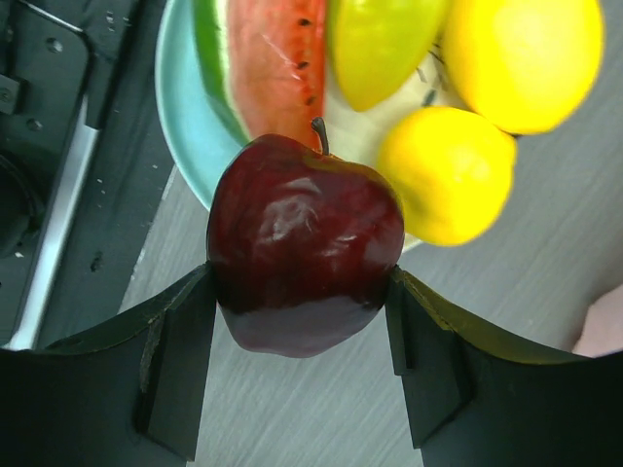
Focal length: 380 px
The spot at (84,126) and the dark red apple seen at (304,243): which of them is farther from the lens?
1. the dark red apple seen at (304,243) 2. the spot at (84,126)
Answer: 2
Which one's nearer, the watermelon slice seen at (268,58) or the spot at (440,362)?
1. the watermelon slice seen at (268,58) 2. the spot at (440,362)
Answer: 2
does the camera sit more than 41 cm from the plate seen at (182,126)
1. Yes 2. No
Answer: 2
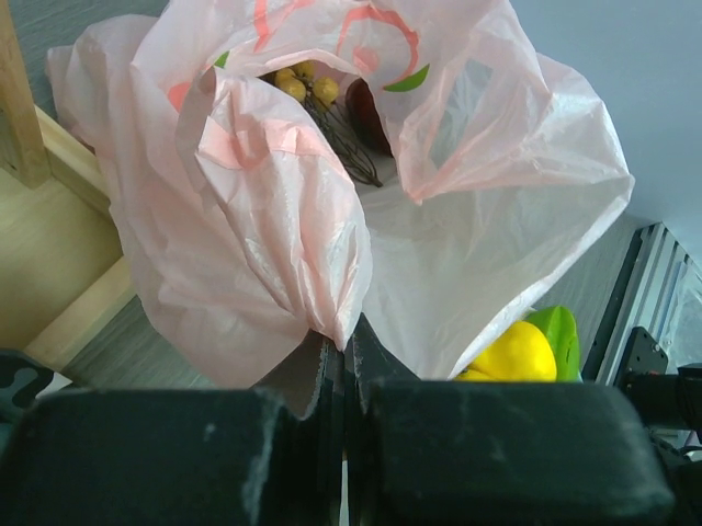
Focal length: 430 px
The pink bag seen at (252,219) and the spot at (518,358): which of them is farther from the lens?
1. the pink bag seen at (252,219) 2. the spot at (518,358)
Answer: 2
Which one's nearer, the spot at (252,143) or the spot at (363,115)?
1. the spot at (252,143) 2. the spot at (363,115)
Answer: 1
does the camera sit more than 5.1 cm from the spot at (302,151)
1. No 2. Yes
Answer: 2
